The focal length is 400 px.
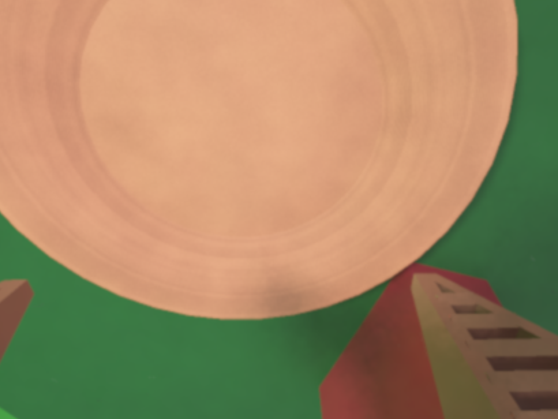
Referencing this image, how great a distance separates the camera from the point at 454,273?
234 millimetres

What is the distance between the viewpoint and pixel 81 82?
0.166 meters

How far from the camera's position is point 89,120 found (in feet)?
0.574

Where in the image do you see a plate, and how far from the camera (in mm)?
(228, 111), 173 mm

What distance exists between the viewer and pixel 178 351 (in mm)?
276

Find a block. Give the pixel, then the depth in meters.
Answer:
(390,388), 0.211 meters

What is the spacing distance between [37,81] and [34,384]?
0.235 metres

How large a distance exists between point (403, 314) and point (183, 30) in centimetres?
17.3

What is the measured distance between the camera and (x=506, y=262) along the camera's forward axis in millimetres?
232

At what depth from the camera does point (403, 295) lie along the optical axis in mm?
221

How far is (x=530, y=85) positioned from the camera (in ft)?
0.563

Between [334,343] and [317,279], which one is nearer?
[317,279]

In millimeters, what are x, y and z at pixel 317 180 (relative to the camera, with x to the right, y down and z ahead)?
(19, -14, 194)

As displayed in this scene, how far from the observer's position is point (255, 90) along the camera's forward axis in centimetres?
16.8

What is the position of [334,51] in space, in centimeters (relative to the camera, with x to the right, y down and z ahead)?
(2.2, -6.2, 15.9)

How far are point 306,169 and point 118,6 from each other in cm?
9.9

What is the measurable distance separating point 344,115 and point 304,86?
0.022m
